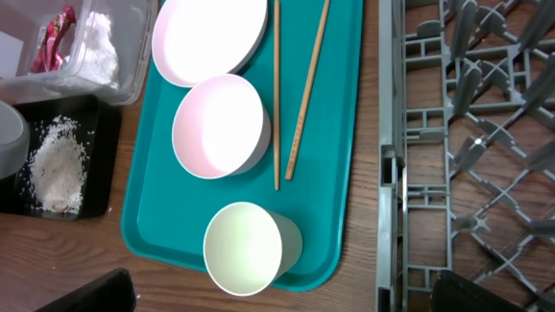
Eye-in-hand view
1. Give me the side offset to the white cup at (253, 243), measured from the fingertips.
Left by 2.7 cm.
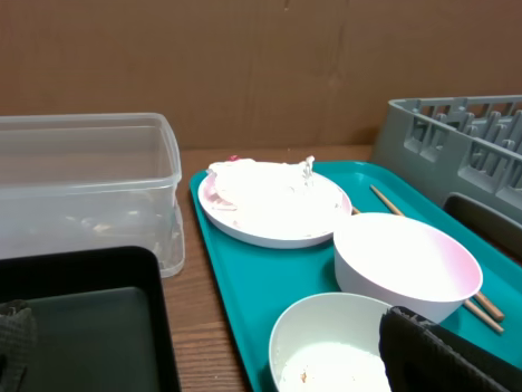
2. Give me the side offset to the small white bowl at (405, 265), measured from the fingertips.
Right by 19.2 cm.
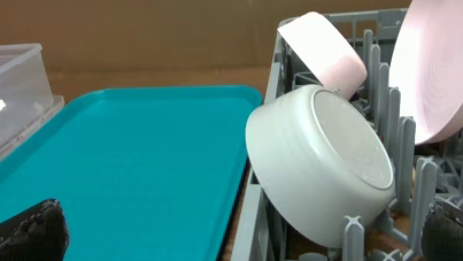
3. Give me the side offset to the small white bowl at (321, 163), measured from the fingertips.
Right by 4.6 cm.
